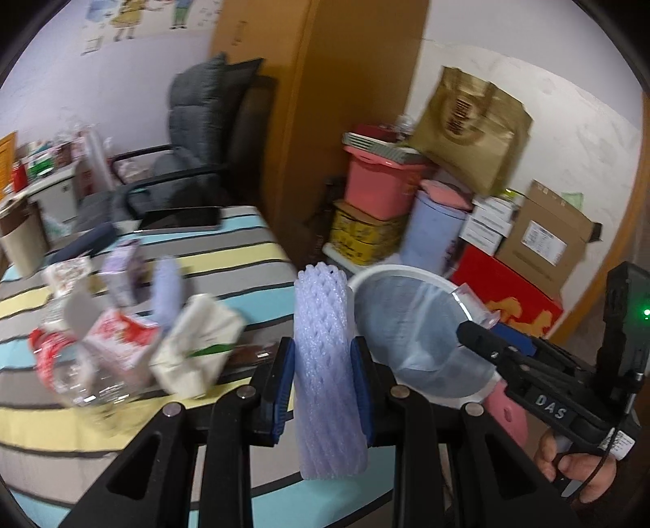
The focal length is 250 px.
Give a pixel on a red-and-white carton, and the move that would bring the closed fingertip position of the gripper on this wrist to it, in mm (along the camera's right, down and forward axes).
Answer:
(118, 337), offset (-181, 17, 34)

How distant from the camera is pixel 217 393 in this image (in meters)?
0.185

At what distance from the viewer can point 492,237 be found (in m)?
0.584

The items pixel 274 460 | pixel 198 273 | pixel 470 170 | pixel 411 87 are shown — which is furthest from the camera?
pixel 411 87

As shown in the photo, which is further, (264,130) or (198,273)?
(264,130)

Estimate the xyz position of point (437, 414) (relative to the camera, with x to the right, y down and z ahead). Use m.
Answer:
(0.038, 0.044, 0.067)

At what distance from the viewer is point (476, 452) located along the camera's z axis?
46mm

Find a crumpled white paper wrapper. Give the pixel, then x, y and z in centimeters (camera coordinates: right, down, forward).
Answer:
(195, 349), at (-10.3, 5.6, 17.8)

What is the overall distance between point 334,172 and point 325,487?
81.4 cm

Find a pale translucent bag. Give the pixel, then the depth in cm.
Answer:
[410, 337], 42.4 cm

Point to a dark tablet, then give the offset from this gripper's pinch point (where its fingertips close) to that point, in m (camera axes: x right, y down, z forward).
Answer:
(183,219), offset (-0.242, -0.139, 0.248)

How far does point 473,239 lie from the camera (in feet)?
2.088

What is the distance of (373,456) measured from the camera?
0.164 meters

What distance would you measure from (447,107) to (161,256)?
27.96 inches

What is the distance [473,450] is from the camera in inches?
1.84

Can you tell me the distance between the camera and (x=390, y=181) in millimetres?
680

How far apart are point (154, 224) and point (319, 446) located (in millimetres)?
426

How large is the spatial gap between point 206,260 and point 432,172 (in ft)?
2.665

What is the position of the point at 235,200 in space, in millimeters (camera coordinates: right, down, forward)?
(-239, -217, 638)

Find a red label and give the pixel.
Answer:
[48,359]

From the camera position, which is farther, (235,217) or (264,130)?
(264,130)

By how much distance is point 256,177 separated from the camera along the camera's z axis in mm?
708

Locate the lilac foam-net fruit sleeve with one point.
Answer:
(325, 373)
